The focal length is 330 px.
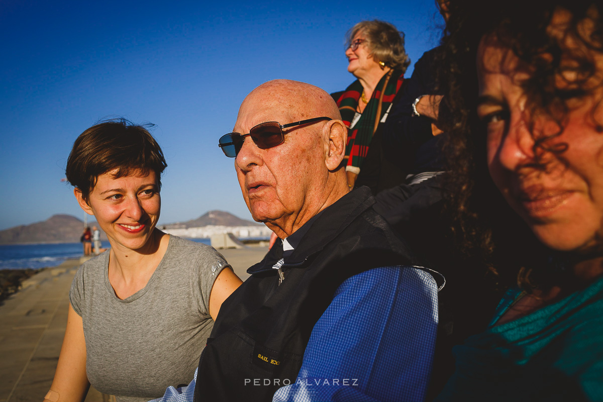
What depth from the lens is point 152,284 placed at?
2271 mm

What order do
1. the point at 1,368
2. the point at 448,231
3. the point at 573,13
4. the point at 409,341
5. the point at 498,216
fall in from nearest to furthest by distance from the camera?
the point at 573,13 → the point at 409,341 → the point at 498,216 → the point at 448,231 → the point at 1,368

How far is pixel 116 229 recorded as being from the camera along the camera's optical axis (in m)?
2.47

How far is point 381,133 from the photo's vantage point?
9.87ft

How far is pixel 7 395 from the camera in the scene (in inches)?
148

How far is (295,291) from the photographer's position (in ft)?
4.41

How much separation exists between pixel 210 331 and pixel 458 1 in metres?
2.29

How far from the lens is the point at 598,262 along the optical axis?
2.95 ft

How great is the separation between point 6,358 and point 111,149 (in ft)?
15.4

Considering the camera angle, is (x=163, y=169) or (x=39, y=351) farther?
(x=39, y=351)

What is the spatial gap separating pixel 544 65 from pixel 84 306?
9.57 feet

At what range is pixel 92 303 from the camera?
7.88 ft

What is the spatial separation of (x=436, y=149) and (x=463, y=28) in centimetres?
115

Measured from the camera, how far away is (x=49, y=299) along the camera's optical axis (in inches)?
349

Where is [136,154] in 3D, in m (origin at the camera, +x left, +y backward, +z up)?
(1.24, -2.48, 0.35)

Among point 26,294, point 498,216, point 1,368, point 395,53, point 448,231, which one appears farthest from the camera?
point 26,294

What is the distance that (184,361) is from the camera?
2.11 meters

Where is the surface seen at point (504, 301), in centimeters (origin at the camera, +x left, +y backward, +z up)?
(-85, -138, -42)

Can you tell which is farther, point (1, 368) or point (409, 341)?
point (1, 368)

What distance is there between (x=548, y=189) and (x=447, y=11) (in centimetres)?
95

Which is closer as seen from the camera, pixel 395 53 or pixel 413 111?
pixel 413 111

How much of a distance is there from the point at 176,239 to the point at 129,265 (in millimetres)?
369

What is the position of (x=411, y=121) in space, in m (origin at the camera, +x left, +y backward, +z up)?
(-0.82, -2.48, 0.60)
